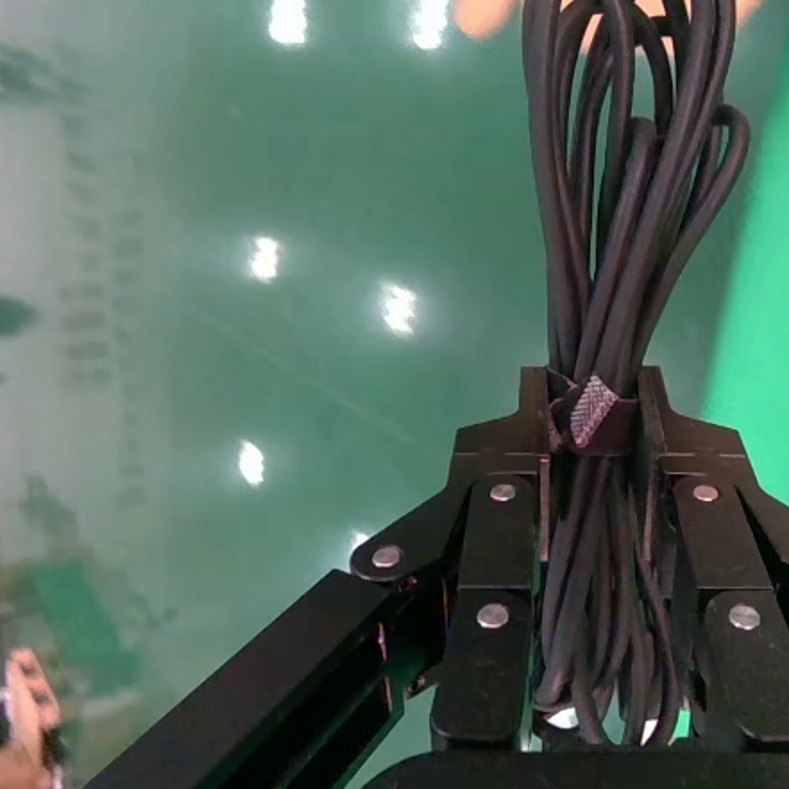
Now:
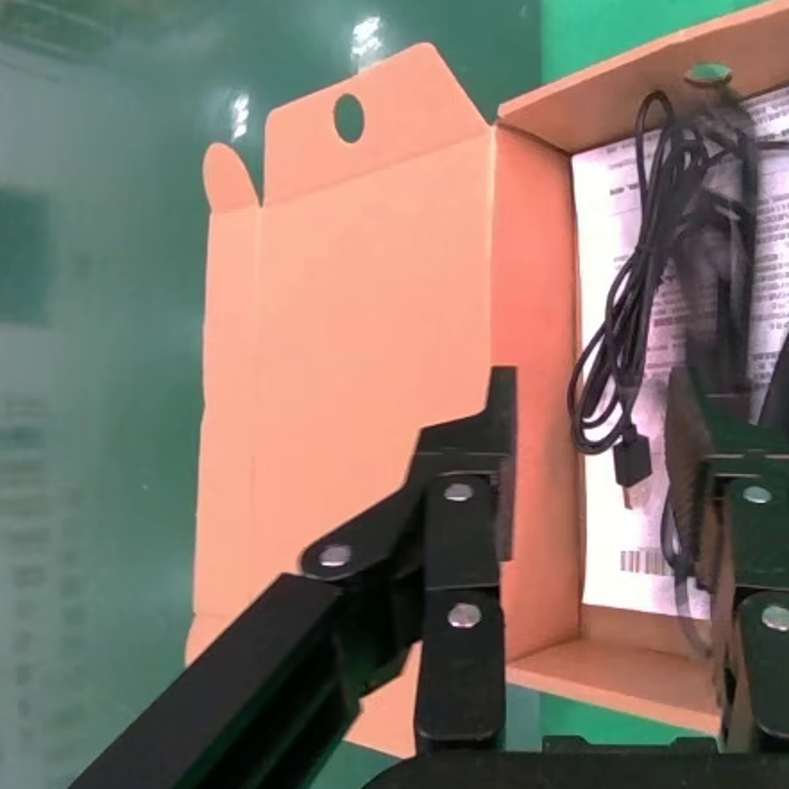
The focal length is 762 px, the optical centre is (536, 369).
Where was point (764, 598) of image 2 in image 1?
on the gripper
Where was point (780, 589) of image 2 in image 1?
on the gripper
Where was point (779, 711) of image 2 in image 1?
on the gripper
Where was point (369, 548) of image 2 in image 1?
on the gripper
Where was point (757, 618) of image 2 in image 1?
on the gripper
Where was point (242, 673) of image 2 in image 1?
on the gripper
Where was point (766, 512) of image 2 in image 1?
on the gripper
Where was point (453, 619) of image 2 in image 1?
on the gripper
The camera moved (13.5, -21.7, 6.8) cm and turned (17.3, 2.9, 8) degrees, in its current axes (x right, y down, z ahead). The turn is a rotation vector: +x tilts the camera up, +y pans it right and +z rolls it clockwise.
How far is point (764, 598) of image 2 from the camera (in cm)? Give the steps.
In image 1: it moves with the camera, so can't triangulate
Estimated depth ≈ 9.7 cm
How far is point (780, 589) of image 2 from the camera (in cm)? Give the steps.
In image 1: it moves with the camera, so can't triangulate
Estimated depth ≈ 9.9 cm
